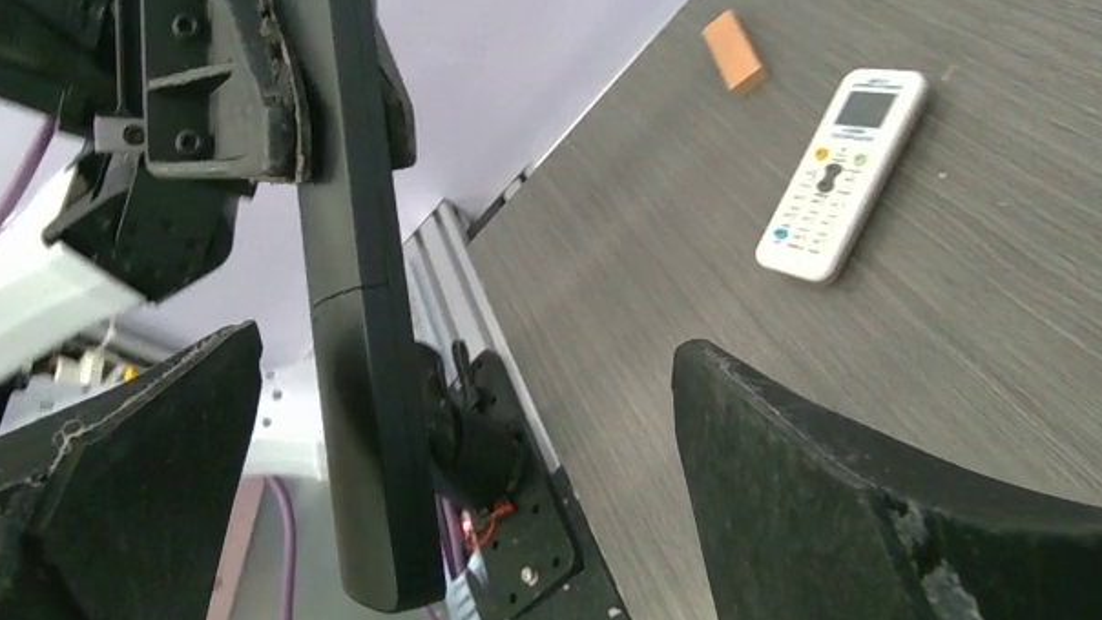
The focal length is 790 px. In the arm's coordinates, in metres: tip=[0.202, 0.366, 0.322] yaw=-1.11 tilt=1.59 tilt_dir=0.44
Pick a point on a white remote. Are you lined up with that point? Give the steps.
White remote: pixel (880, 99)
Where the gripper would land if lowered vertically: (462, 347)
Offset right in the image ~ 0.057 m
Offset up in the image ~ 0.273 m
Image right, in the arm's axes = (cos(yaw), sin(yaw)) = (cos(-1.11), sin(-1.11)) = (0.445, -0.896)
Image up, in the arm's axes = (-sin(yaw), cos(yaw)) = (0.896, 0.445)
Move = offset right * image right + offset up * image up = 0.057 * (0.445, -0.896) + 0.273 * (0.896, 0.445) = (0.270, 0.070) m
Target = tip + move = (0.202, 0.366) + (0.270, 0.070) = (0.472, 0.436) m
Distance to move = sqrt(0.270**2 + 0.070**2) = 0.279 m
Lined up (within 0.02 m)? 0.279 >= 0.02, so no
